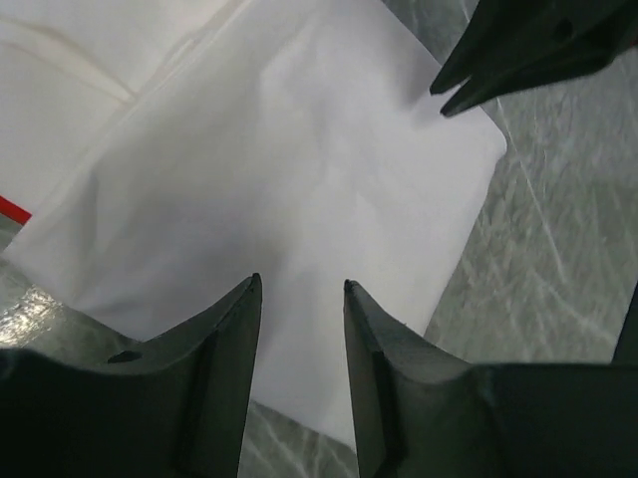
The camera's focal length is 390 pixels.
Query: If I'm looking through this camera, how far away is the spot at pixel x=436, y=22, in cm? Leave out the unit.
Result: 29.4
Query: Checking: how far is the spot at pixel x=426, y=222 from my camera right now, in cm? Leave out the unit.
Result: 25.5
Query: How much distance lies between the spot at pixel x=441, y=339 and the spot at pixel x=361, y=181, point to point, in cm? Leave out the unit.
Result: 12.4
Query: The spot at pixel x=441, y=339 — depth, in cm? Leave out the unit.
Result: 26.9
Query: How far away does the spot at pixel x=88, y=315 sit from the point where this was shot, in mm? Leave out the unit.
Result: 178
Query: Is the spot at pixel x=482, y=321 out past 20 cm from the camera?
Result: yes
